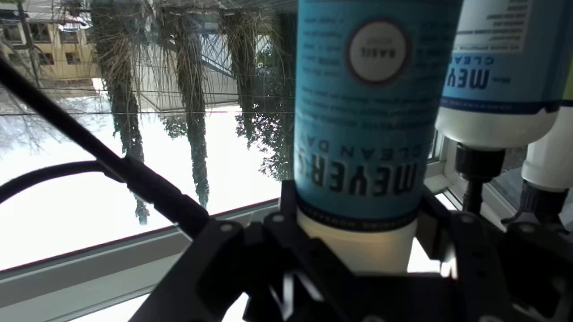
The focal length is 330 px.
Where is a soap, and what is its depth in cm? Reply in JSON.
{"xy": [371, 108], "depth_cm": 10.9}
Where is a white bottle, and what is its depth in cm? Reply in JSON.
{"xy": [550, 157], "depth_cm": 27.4}
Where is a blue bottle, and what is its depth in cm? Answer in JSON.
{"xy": [497, 85], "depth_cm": 16.8}
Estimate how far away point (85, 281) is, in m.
0.38
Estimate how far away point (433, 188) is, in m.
0.67
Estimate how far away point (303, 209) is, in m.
0.14
